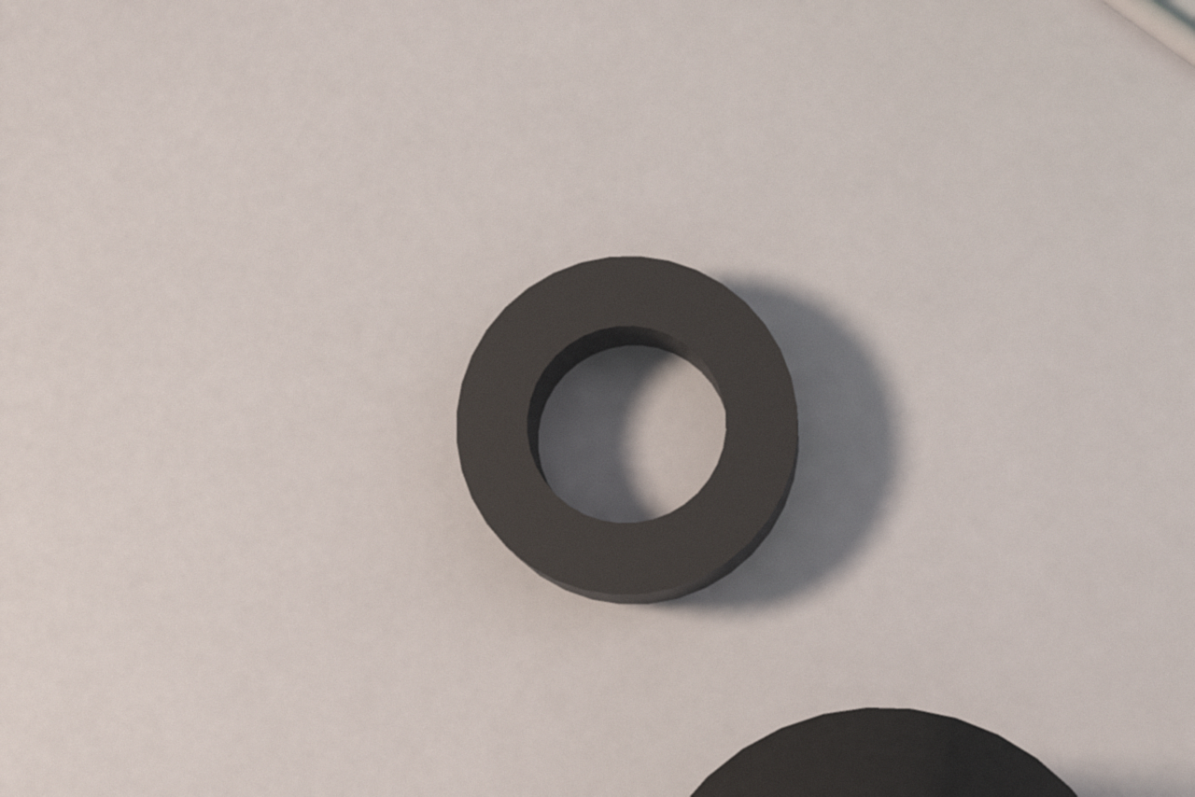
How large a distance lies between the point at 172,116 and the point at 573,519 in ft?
0.338

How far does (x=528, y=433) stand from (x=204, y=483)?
59 mm

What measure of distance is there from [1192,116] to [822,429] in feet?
0.267

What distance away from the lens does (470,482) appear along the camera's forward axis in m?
0.479

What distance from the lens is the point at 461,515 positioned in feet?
1.632

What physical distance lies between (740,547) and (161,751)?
104 mm

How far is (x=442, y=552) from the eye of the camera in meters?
0.497

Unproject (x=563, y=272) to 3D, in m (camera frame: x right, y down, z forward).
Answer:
(-0.006, -0.020, 0.483)

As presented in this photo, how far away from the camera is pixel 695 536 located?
475 millimetres

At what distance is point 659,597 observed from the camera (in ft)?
1.592

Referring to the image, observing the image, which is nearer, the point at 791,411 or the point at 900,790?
the point at 900,790

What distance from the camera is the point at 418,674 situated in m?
0.494

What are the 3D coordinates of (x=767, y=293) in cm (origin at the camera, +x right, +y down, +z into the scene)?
(2.9, -1.8, 49.9)

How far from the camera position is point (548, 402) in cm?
49.9

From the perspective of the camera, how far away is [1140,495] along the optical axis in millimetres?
490

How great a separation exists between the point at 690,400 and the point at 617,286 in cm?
2.7

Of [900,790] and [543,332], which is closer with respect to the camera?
[900,790]

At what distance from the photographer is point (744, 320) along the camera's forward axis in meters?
0.480

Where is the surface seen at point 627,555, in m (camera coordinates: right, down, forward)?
(0.005, 0.025, 0.475)

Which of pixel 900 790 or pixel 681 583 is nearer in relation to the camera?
pixel 900 790

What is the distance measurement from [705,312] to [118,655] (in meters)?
0.114
